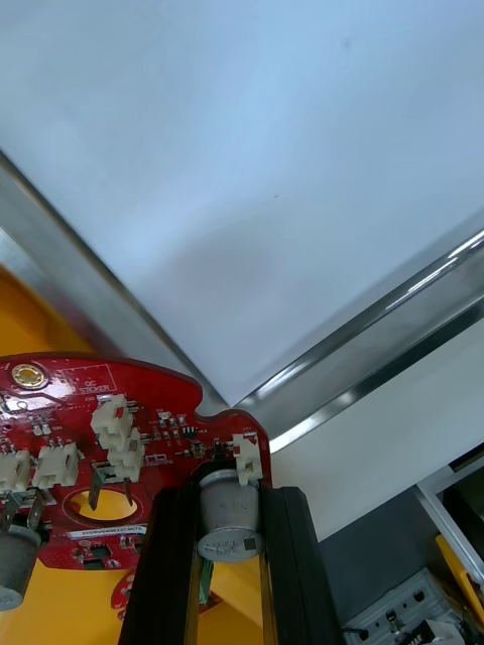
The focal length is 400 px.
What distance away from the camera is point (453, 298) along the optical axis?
0.641ft

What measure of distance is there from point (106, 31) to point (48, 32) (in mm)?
21

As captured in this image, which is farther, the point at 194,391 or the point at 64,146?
the point at 64,146

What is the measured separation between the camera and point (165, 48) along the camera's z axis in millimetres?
155

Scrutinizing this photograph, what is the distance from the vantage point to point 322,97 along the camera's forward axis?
0.557ft

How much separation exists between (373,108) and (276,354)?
0.417 ft

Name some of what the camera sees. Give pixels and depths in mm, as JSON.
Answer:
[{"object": "round red circuit board", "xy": [91, 443], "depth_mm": 99}, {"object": "metal tray", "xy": [101, 302], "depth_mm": 182}]

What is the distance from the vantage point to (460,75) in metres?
0.175

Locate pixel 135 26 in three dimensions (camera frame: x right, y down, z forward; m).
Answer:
(-0.037, -0.110, 0.150)

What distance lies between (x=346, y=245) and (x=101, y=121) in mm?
125

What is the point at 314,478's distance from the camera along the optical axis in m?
0.260

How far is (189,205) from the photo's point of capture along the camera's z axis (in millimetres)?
179

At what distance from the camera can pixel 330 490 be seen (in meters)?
0.266

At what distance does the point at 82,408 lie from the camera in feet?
0.308

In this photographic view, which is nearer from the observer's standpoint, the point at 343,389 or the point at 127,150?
the point at 127,150

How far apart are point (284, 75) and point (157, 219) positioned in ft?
0.266

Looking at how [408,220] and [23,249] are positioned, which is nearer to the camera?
[23,249]

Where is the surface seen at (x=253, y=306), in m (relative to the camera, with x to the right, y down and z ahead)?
(0.011, -0.003, 0.203)
